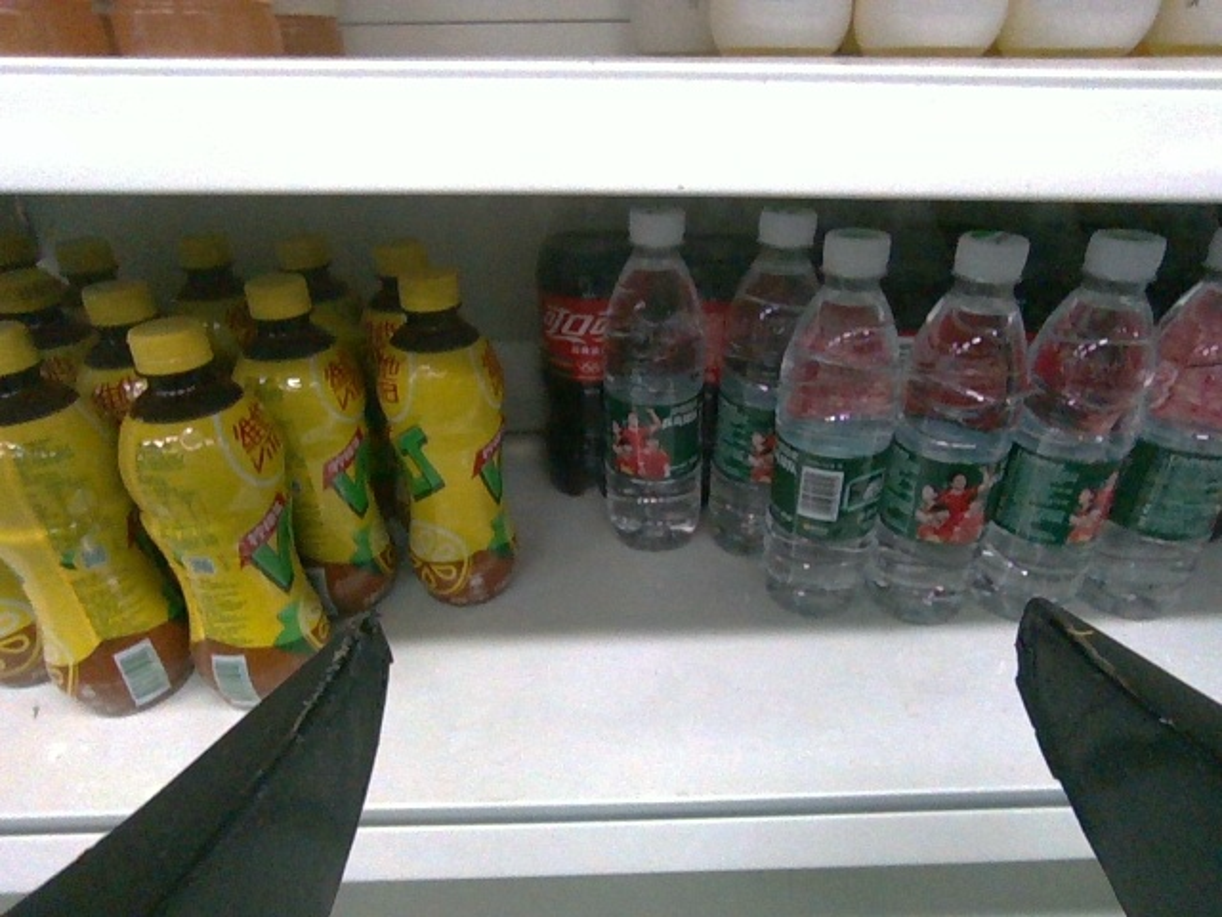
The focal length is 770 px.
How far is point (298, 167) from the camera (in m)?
0.196
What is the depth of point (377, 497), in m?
0.457
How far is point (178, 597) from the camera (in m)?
0.403
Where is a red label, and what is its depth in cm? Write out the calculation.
Position in the image: (575, 323)
Opposite edges: (569, 374), (574, 298)
Span in pixels = √((574 − 569)² + (374 − 298)²) = 76 px
Physical span ≈ 5.1 cm
Distance from the camera = focal length × physical span ÷ span in pixels = 770 × 5.1 ÷ 76 = 51.7 cm
